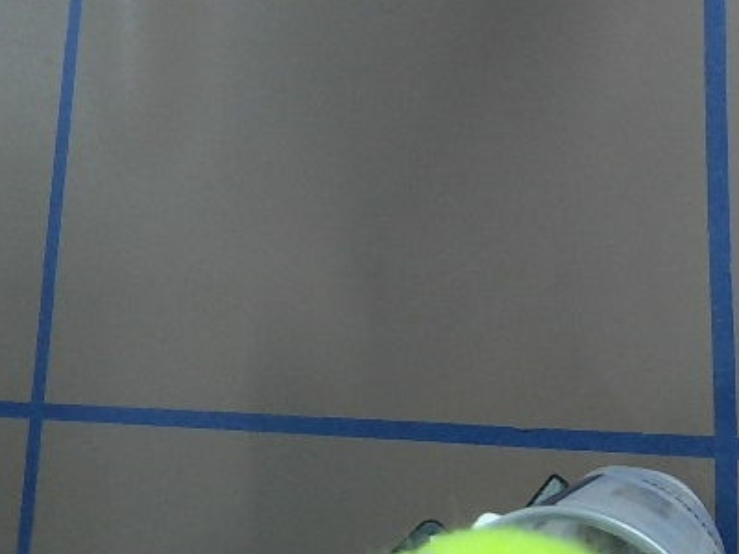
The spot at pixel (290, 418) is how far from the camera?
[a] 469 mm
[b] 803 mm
a
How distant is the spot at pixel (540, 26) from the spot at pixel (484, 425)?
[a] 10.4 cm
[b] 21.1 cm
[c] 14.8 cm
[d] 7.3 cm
b
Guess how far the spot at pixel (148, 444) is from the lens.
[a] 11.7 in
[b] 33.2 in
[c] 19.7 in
c
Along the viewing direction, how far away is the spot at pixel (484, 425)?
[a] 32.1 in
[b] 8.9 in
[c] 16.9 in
c
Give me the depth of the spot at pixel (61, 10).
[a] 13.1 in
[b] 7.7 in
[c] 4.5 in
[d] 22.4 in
d
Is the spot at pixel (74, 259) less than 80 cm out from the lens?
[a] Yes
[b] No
a
